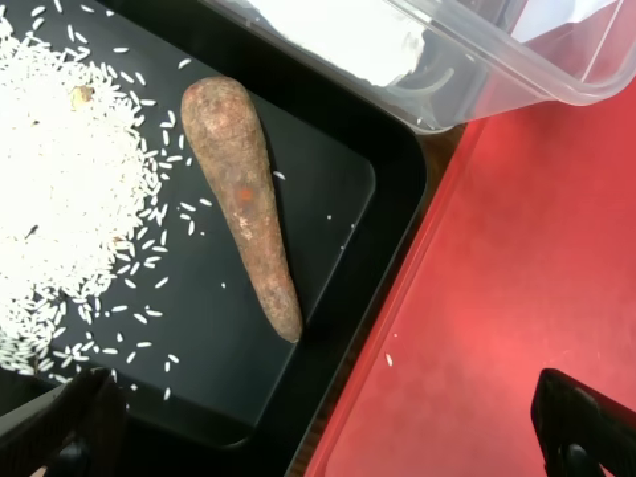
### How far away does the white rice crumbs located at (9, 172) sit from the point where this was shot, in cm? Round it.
Depth: 19 centimetres.

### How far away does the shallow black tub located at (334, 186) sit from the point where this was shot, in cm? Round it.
Depth: 22 centimetres.

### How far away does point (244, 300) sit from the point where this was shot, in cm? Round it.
Depth: 21 centimetres.

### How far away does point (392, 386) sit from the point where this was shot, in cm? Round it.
Depth: 23 centimetres.

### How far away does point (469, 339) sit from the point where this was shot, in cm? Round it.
Depth: 24 centimetres.

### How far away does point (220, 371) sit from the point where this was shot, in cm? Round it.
Depth: 21 centimetres.

